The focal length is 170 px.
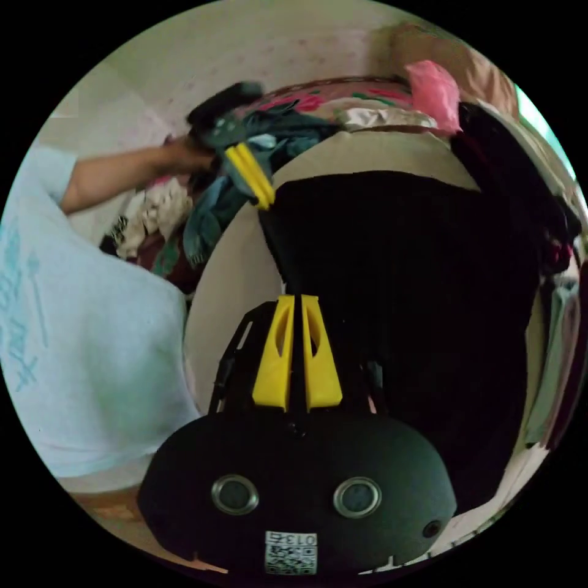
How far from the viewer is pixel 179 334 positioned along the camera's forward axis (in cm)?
32.7
